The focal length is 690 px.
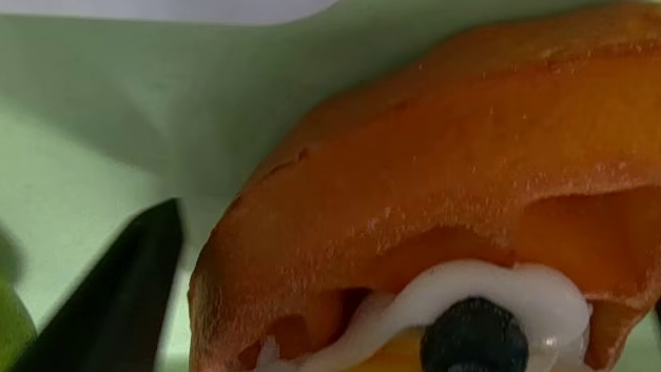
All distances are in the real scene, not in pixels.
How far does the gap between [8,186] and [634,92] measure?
0.379 feet

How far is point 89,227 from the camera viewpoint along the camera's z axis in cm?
14.5

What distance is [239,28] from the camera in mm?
107

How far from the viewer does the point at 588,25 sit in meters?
0.090

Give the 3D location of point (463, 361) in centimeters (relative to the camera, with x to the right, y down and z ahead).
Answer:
(1.5, 2.0, 7.5)

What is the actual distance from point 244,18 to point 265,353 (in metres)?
0.046

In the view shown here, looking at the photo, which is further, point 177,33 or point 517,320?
point 177,33

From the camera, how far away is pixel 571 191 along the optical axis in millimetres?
81

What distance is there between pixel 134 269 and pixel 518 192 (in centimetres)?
5.6

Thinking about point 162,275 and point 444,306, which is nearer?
point 444,306

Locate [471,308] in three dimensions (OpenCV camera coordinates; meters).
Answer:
(0.016, 0.014, 0.076)

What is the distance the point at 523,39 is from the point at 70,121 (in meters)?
0.079

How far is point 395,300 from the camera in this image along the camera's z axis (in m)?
0.082

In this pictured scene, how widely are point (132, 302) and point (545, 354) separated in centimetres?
5.6

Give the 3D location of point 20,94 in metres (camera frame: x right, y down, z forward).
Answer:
(-0.053, -0.015, 0.120)

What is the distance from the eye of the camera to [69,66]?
115mm

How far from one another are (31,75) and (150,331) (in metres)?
0.048

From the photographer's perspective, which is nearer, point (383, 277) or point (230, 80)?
point (383, 277)

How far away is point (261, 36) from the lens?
10.8cm

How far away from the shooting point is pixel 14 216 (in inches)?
5.69

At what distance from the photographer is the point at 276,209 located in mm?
87
